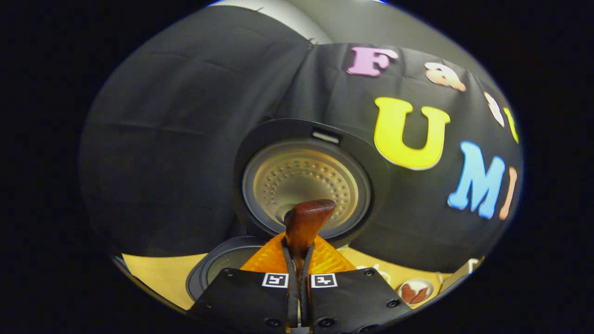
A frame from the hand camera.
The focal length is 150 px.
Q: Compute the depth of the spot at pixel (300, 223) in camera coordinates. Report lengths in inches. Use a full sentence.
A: Along the camera's viewing axis, the spot at pixel (300, 223) is 3.8 in out.
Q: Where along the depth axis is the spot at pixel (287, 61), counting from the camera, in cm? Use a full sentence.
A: In camera coordinates, the spot at pixel (287, 61) has a depth of 78.1 cm.
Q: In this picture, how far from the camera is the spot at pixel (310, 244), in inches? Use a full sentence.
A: Along the camera's viewing axis, the spot at pixel (310, 244) is 4.2 in out.
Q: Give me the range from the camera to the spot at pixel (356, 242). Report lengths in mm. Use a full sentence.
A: The spot at pixel (356, 242) is at a depth of 528 mm.
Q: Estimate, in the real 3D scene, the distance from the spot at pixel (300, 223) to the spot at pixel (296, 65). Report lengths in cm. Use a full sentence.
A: In the real scene, the spot at pixel (300, 223) and the spot at pixel (296, 65) are separated by 113.3 cm, point to point.
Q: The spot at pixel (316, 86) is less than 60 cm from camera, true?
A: no
